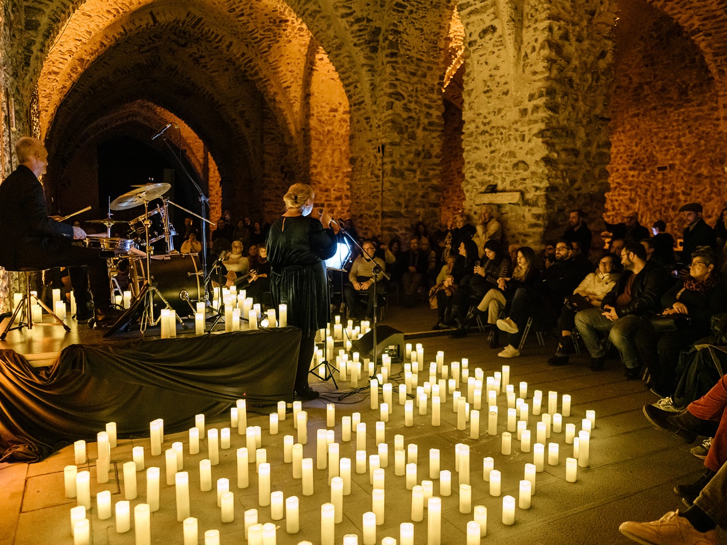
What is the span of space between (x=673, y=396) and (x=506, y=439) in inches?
54.4

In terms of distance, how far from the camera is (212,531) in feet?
7.01

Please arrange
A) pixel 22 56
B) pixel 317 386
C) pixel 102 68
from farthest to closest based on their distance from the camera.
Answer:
pixel 102 68 → pixel 22 56 → pixel 317 386

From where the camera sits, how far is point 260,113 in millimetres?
15935

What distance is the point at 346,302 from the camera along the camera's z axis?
25.4 feet

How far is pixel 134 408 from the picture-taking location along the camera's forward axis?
389 centimetres

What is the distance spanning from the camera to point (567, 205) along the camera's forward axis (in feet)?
24.4

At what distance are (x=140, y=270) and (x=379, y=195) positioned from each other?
19.8ft

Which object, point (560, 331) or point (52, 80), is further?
point (52, 80)

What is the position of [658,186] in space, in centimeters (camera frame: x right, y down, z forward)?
(702, -204, 1308)

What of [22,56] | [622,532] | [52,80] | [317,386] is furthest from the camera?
[52,80]

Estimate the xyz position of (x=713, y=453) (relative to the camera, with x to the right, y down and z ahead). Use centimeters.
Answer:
(171, 88, 268)

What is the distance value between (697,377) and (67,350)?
4.17 meters

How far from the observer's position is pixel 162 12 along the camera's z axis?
44.0 feet

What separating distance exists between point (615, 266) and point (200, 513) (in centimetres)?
452

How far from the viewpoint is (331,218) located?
439cm

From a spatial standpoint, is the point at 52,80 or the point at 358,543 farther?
the point at 52,80

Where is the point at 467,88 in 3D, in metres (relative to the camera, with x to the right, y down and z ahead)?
(1.58, -2.80, 8.44)

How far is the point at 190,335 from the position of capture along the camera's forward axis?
4.20 metres

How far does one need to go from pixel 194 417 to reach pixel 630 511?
292cm

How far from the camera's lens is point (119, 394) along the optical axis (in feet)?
12.6

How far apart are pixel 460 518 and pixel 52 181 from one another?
18433mm

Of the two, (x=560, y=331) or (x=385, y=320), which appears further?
(x=385, y=320)
